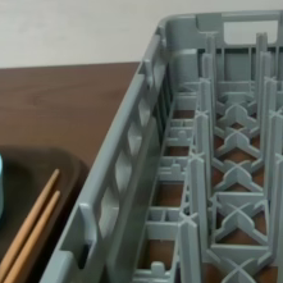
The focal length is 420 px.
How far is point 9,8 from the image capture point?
1.951 ft

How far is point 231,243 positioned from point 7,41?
18.58 inches

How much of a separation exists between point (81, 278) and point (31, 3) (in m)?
0.480

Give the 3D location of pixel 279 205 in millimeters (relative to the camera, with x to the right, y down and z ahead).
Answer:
(89, 41, 265)

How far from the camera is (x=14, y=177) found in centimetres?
41.1

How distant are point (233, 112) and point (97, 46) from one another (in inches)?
10.16

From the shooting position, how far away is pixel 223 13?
44.7 centimetres

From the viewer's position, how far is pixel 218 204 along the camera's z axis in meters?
0.332

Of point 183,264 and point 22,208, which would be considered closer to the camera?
point 183,264

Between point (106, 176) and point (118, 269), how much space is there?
0.059m

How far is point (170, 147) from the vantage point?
16.42 inches

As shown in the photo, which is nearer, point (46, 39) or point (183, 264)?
point (183, 264)

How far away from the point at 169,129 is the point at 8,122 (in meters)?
0.205

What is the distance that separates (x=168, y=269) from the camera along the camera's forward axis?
0.299 m

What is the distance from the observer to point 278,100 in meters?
0.459

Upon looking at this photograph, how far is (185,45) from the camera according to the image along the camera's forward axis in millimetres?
457

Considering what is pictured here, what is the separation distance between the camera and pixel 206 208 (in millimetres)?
297

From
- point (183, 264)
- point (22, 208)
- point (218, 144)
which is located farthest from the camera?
point (218, 144)

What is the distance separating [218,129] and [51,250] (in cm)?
19.9

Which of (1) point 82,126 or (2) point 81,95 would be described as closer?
(1) point 82,126

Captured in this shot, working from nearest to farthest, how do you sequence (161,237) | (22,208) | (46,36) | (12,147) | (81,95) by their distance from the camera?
(161,237), (22,208), (12,147), (81,95), (46,36)

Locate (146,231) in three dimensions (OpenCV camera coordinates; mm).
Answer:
(5, 68, 320)

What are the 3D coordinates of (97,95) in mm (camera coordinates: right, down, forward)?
(-55, -60, 540)
